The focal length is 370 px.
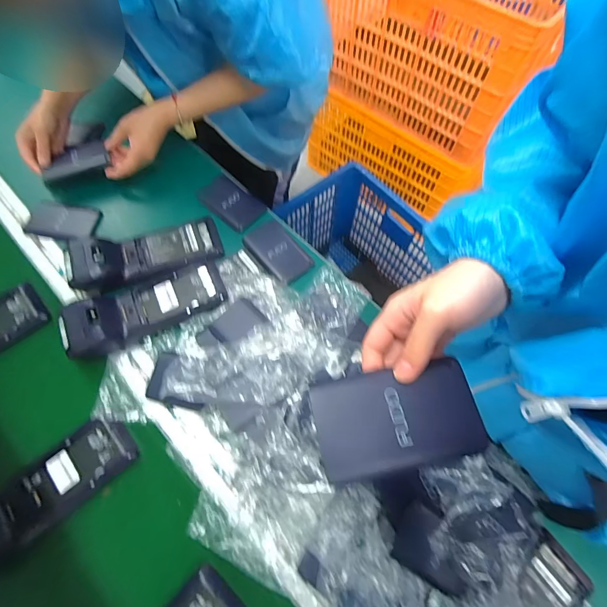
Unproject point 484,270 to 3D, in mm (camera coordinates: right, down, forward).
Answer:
(122, -22, 248)

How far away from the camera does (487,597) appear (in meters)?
0.399

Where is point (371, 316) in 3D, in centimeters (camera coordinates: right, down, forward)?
(10.2, 2.0, 55.6)

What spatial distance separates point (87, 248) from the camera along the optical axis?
0.544 meters

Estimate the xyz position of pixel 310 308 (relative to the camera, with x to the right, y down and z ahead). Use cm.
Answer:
(1.0, 0.7, 54.2)

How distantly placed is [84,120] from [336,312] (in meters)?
0.634

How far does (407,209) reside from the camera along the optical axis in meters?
1.054

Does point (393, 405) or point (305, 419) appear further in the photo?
point (305, 419)

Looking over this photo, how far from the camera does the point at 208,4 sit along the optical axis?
442 mm

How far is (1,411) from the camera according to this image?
0.507 meters

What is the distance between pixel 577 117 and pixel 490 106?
0.879 metres

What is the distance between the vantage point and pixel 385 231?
1.192m

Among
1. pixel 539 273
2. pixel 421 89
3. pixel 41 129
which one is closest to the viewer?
pixel 539 273

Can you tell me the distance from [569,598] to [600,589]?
0.307ft

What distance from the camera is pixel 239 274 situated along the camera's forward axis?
0.572 meters

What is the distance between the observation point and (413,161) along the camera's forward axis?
47.57 inches

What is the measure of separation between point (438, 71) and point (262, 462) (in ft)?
3.359

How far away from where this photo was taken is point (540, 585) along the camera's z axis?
1.362ft

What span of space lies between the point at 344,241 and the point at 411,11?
2.257 ft

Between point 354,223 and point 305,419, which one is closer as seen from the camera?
point 305,419

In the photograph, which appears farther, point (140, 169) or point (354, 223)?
point (354, 223)

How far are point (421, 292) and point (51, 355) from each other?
52.8 centimetres

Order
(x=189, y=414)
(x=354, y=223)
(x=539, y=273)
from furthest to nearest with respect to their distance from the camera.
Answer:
(x=354, y=223) → (x=189, y=414) → (x=539, y=273)
